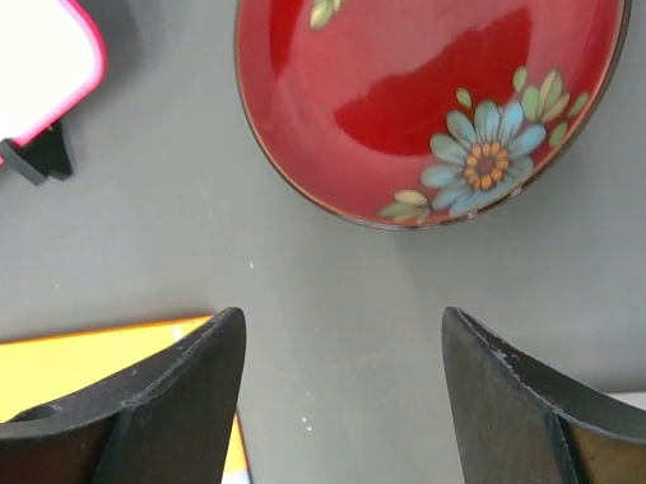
**How far from the camera would you say the point at [29, 166] is? Measure in metres.**
0.299 metres

**Locate the red plate and estimate the distance from the camera (metres).**
[432, 55], 0.195 metres

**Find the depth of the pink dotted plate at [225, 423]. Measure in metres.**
Pink dotted plate not visible

